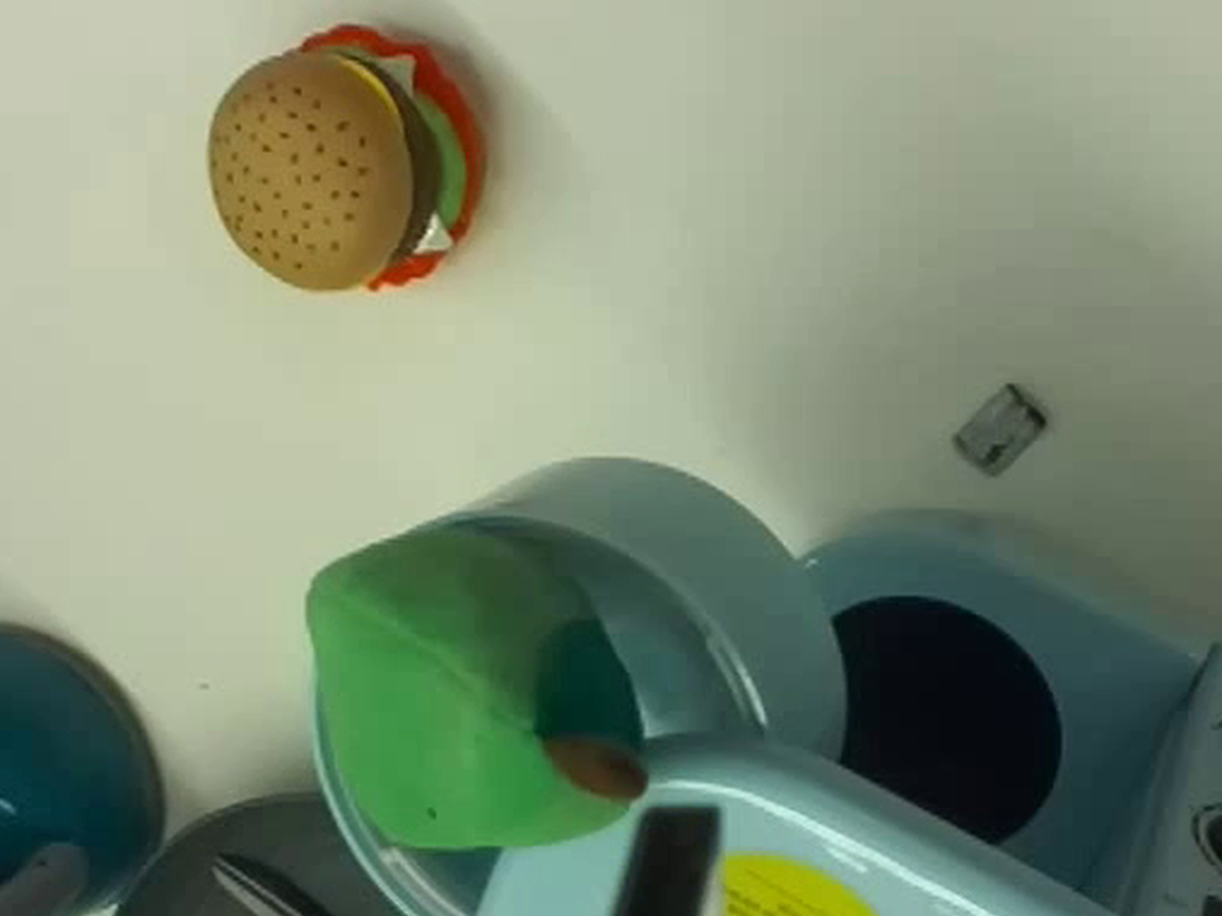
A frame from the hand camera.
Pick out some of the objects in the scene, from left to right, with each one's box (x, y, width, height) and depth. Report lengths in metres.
toy hamburger: [207, 24, 277, 268]; 0.506 m
small gray metal piece: [952, 383, 96, 92]; 0.535 m

